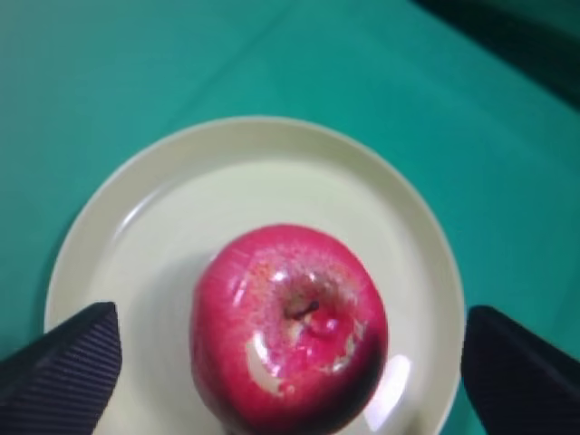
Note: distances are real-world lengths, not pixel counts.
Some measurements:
how far the point at <132, 373> from the point at <281, 371>
Answer:
90 mm
What's the camera's distance to the plate at <181, 208>?
Answer:
229 mm
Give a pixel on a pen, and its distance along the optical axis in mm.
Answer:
This image doesn't seem to have a pen in it.
